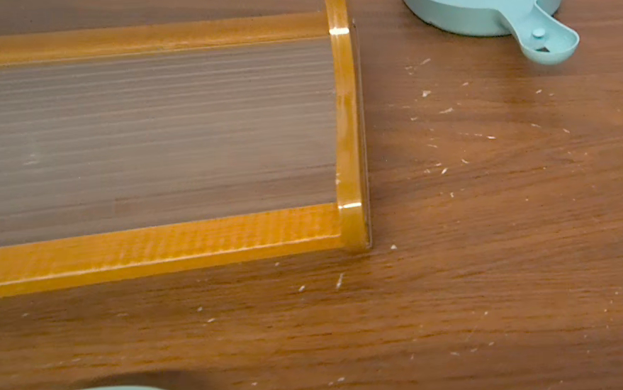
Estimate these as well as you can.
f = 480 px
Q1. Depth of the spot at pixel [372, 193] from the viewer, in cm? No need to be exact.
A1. Approximately 27 centimetres.

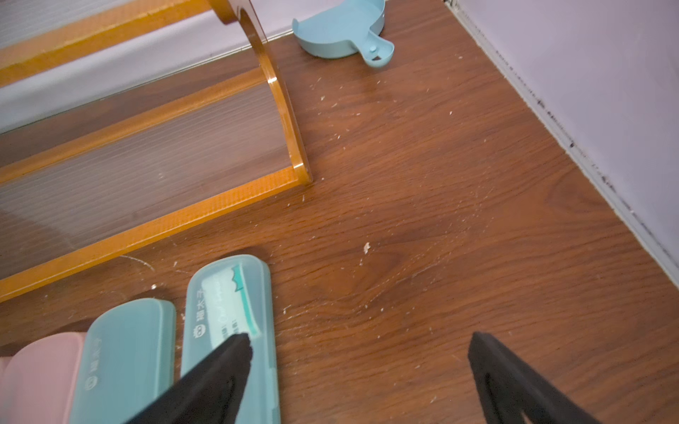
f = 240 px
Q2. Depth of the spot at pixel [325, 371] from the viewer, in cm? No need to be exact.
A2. Approximately 20 centimetres.

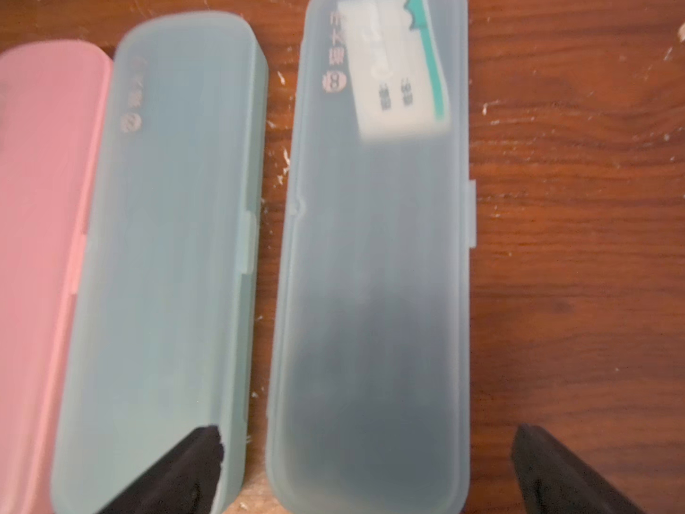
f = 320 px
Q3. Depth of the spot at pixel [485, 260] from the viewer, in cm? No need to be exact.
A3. Approximately 14 centimetres.

